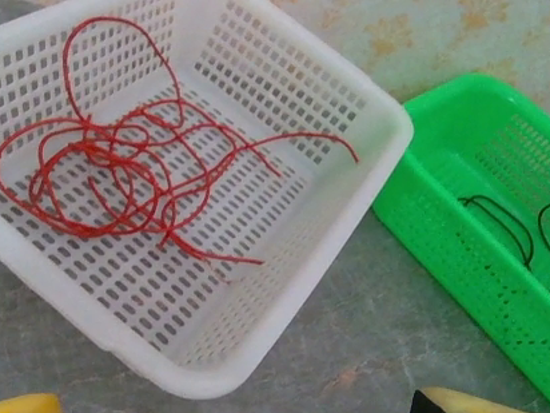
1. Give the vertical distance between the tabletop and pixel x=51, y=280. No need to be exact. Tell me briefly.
It's 11 centimeters up.
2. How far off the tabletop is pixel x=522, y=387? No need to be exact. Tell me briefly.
It's 0 centimeters up.
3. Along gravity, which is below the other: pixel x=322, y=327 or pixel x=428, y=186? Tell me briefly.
It's pixel x=322, y=327.
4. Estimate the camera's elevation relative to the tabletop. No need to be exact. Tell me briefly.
The camera is at 35 centimeters.
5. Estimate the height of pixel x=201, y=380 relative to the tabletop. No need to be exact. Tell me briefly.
Its height is 11 centimeters.
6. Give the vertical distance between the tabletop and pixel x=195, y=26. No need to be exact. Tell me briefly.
Its height is 5 centimeters.
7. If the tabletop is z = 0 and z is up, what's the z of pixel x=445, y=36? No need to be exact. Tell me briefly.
It's 12 centimeters up.
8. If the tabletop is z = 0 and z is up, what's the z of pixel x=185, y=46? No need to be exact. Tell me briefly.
Its height is 3 centimeters.
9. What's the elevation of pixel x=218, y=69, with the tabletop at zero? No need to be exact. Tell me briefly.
It's 3 centimeters up.
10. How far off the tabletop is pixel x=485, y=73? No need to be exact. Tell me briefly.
It's 10 centimeters up.
